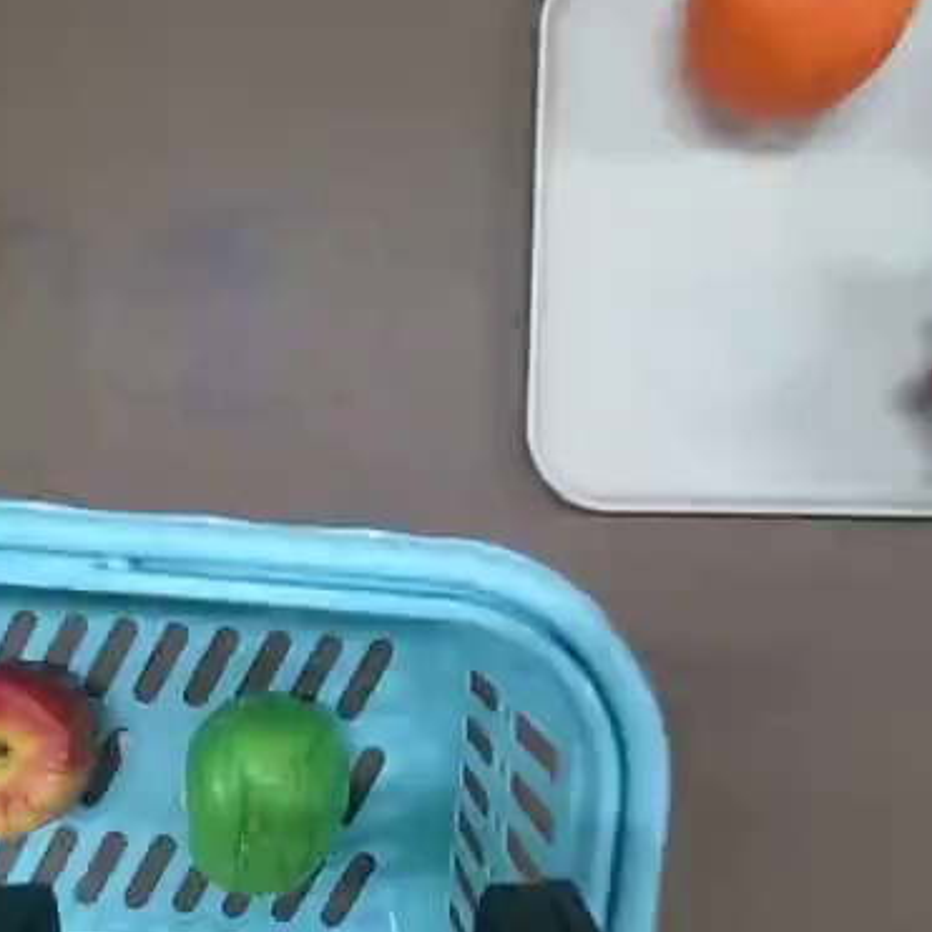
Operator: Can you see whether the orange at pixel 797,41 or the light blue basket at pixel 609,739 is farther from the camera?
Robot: the orange
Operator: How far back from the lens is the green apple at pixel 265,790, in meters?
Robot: 0.35 meters
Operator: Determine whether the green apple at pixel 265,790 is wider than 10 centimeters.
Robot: nope
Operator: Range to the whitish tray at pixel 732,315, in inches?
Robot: 15 inches
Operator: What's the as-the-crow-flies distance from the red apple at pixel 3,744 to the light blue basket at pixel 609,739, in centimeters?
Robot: 23 centimeters
